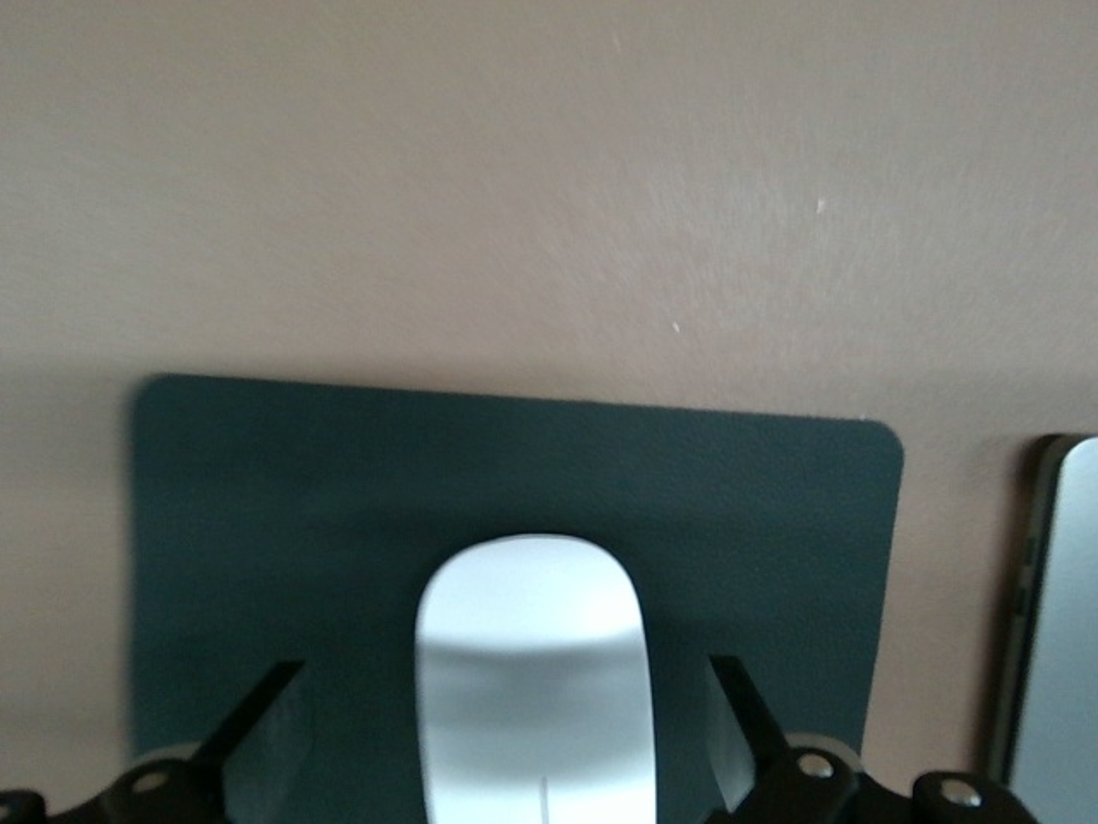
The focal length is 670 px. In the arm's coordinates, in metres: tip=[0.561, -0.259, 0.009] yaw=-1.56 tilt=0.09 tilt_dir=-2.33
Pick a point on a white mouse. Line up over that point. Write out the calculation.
White mouse: pixel (536, 689)
Where the gripper would land: (512, 662)
Error right in the image ≈ 0.006 m
Error up in the image ≈ -0.007 m
Image right, in the arm's axes = (cos(yaw), sin(yaw)) = (cos(-1.56), sin(-1.56)) = (0.011, -1.000)
Image up, in the arm's axes = (-sin(yaw), cos(yaw)) = (1.000, 0.011)
Move = error right × image right + error up × image up = 0.006 × (0.011, -1.000) + (-0.007) × (1.000, 0.011) = (-0.007, -0.006) m
New position = tip + move = (0.561, -0.259) + (-0.007, -0.006) = (0.554, -0.265) m
Length of the move = √((-0.007)² + (-0.006)²) = 0.009 m
Lined up to begin with (within 0.02 m)? 0.009 < 0.02, so yes
